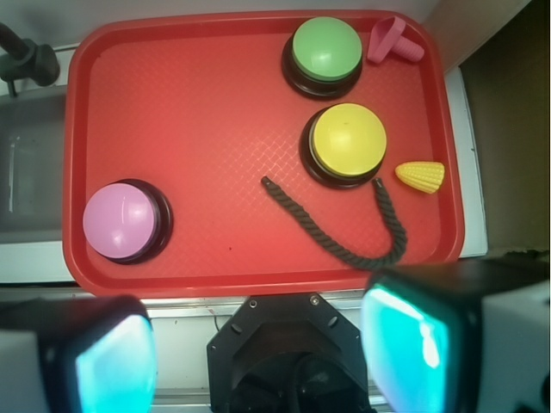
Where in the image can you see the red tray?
(190,103)

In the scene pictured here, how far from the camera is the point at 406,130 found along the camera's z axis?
0.31 meters

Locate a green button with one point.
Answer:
[326,51]

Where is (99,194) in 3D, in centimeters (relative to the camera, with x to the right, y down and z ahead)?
(-14.7, -1.5, 25.3)

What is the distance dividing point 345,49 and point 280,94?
0.08 meters

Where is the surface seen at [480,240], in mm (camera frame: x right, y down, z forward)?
(249, 34, 307)

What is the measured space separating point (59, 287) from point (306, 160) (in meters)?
0.29

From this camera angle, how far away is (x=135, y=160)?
29.7 centimetres

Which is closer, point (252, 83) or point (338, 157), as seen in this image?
point (338, 157)

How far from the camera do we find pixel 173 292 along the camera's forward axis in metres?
0.28

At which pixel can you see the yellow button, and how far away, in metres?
(349, 140), 0.269 metres

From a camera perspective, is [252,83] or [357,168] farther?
[252,83]

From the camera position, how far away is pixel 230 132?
30.7 centimetres

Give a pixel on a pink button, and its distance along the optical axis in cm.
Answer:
(123, 220), 25.3 cm

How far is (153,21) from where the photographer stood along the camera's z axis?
301 millimetres

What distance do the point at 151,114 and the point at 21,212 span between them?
178 mm

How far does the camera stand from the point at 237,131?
0.31 metres

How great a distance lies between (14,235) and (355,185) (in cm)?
37.3

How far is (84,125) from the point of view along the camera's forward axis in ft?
0.97

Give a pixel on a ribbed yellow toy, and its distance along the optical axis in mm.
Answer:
[421, 176], 281 mm

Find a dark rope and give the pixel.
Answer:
(325, 241)

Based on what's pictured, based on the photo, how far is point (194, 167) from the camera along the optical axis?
0.988ft
